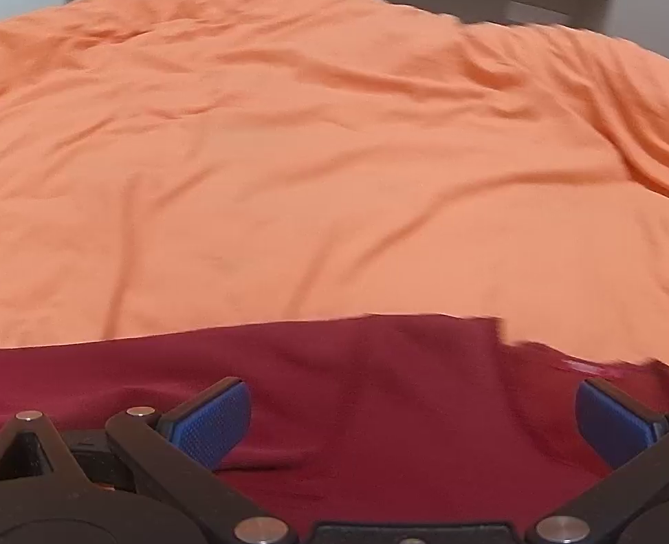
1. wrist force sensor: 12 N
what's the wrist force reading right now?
The wrist force sensor reads 12 N.
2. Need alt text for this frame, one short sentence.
A gripper with blue finger pads over a dark red garment on an orange bedcover.
3. How far away does the spot at pixel (541, 379) sit from the point where this was shot? Report lengths in millimetres. Leave out the unit.
340
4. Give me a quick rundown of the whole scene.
A wrinkled orange cloth, likely a bedcover, fills most of the view. A dark red piece of fabric that looks like a garment lies across the near side, and a black gripper with blue pads is open over it.
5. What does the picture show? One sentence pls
It shows an open black gripper with blue pads above dark red fabric laid on a rumpled orange cover.
